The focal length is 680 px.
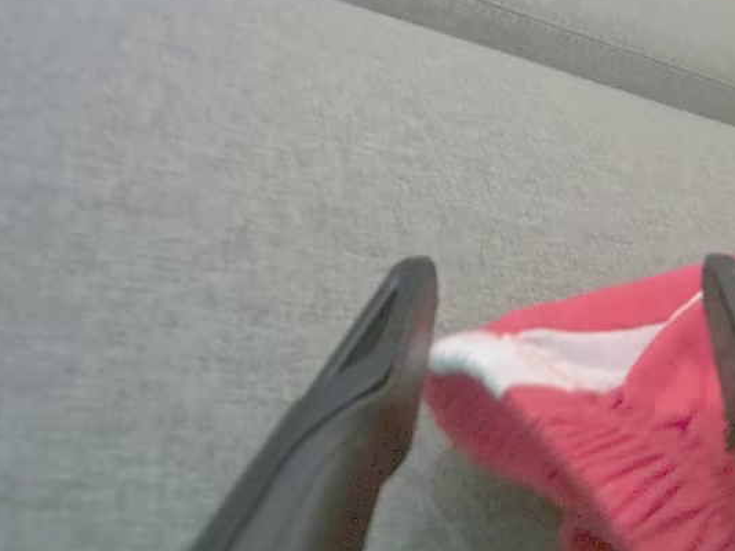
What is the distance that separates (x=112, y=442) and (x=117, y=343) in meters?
0.020

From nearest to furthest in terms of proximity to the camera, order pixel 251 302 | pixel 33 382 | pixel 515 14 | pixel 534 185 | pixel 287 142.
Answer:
pixel 33 382
pixel 251 302
pixel 287 142
pixel 534 185
pixel 515 14

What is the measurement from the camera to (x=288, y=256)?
0.533ft

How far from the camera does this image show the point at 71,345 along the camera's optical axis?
0.136 m

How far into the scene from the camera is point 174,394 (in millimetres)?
134

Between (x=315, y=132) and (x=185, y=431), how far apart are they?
0.316 ft

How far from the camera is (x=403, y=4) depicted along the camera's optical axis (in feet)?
1.361

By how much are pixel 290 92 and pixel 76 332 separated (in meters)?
0.099

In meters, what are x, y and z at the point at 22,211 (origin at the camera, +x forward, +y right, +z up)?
(0.153, -0.065, 0.013)

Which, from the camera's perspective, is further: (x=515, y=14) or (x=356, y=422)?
(x=515, y=14)

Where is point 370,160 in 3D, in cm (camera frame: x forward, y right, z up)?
(19.5, 0.1, 3.2)

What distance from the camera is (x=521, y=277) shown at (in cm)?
17.7

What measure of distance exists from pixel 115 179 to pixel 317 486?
11.2cm

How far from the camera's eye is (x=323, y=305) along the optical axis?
15.5 centimetres

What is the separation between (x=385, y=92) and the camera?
22.9 centimetres

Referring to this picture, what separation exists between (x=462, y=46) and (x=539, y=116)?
0.176 feet

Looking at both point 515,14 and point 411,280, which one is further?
point 515,14

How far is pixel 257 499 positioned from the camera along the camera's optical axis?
0.073 metres

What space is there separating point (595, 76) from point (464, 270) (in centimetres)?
34.4

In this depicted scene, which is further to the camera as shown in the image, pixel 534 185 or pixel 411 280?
pixel 534 185

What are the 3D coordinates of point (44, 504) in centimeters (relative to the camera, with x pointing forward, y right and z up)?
(11.8, -4.6, -3.4)

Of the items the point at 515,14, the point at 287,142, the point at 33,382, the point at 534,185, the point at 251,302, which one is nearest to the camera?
the point at 33,382

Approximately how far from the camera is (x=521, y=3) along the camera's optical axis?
16.89 inches
